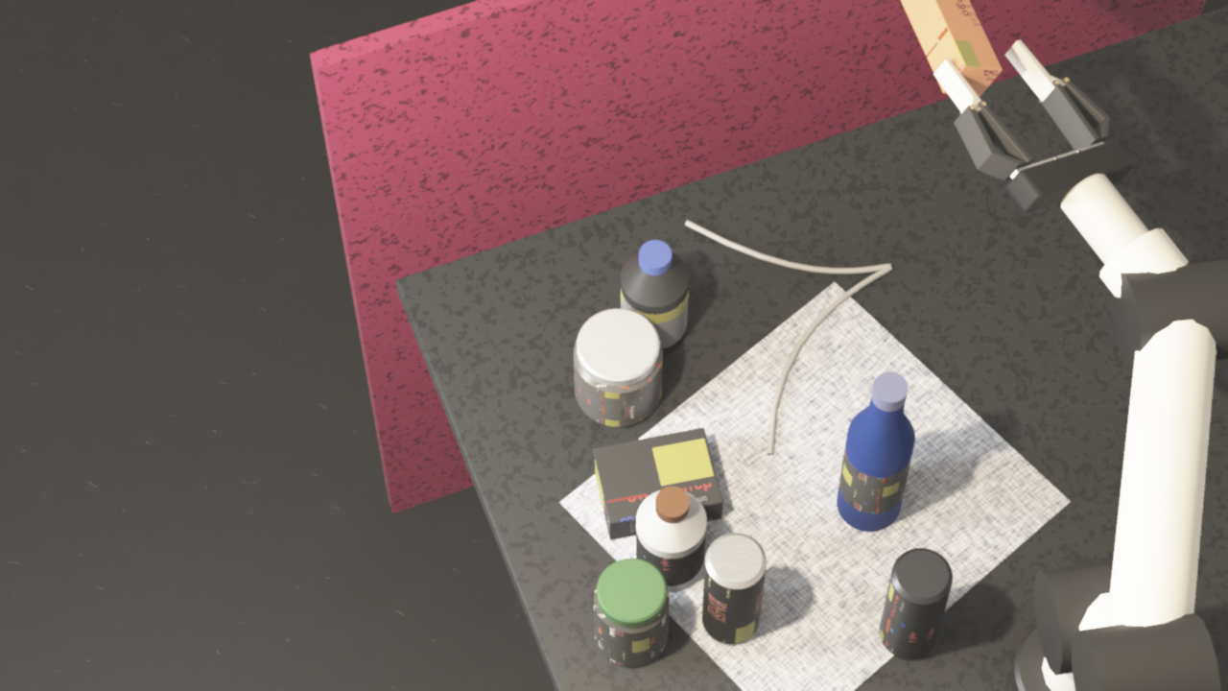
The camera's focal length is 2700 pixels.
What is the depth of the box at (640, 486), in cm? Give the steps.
Actual size ≈ 10.9 cm
Endpoints: (599, 494), (715, 472)
Size in the image = √((715 - 599)² + (494 - 472)²) = 118 px
Depth = focal length × actual size / size in the image = 2700 × 10.9 / 118 = 249.4 cm
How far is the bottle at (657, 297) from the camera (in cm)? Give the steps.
Actual size ≈ 6.1 cm
Endpoints: (621, 297), (687, 297)
Size in the image = 687 - 621 = 66 px
Depth = focal length × actual size / size in the image = 2700 × 6.1 / 66 = 249.5 cm
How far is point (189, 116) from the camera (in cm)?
378.0
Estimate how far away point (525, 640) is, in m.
3.40
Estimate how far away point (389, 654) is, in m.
3.39
